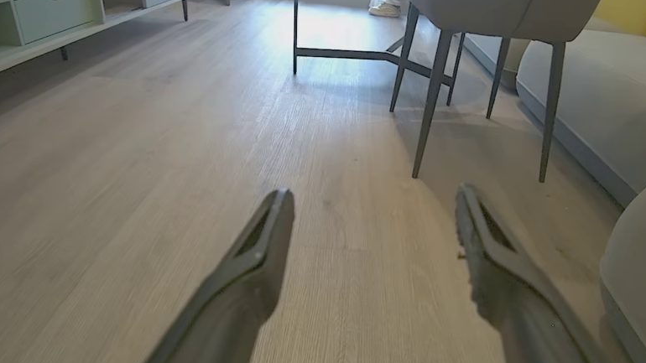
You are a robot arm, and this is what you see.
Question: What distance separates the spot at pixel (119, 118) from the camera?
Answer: 1.48 meters

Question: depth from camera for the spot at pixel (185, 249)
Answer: 0.93 meters

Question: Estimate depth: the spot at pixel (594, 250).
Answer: 0.90 meters

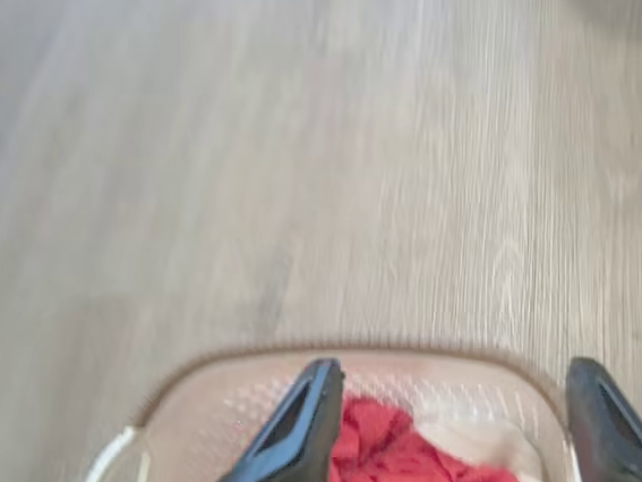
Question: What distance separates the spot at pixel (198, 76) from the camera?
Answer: 0.84 meters

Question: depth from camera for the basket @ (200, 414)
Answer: 0.42 meters

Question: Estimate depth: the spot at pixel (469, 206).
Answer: 0.55 meters

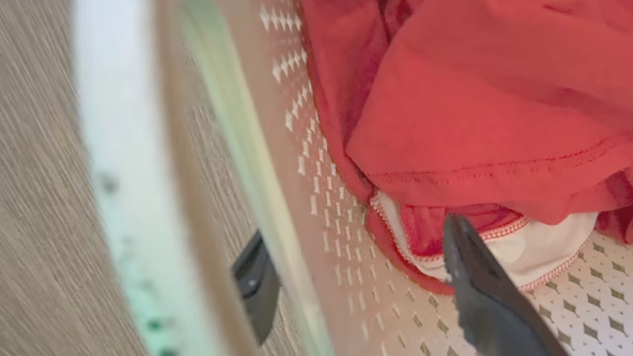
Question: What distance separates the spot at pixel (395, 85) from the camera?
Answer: 0.16 meters

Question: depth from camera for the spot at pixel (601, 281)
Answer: 0.17 meters

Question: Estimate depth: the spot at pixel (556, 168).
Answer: 0.14 meters

